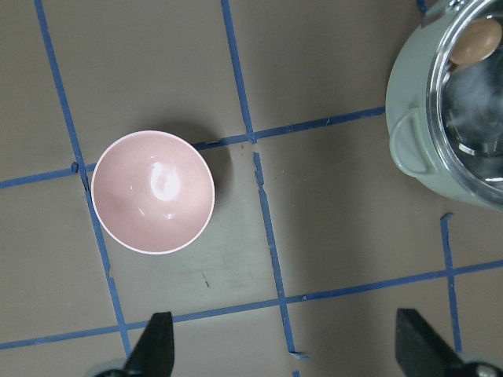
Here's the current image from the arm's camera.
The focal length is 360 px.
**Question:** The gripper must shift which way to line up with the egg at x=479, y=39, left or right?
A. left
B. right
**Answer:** B

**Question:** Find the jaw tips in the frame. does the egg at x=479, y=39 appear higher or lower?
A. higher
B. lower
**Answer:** A

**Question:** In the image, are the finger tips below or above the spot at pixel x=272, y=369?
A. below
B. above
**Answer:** B

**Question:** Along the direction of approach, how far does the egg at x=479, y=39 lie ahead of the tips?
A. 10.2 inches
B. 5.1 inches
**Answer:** A

